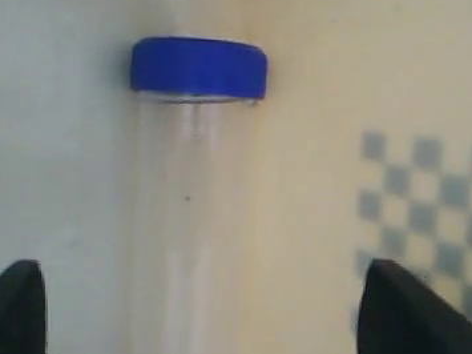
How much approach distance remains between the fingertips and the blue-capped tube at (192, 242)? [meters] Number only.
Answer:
0.065
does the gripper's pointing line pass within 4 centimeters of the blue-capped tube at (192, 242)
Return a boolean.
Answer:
True
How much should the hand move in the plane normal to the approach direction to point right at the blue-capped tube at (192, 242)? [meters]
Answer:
left: 0.004; down: 0.024
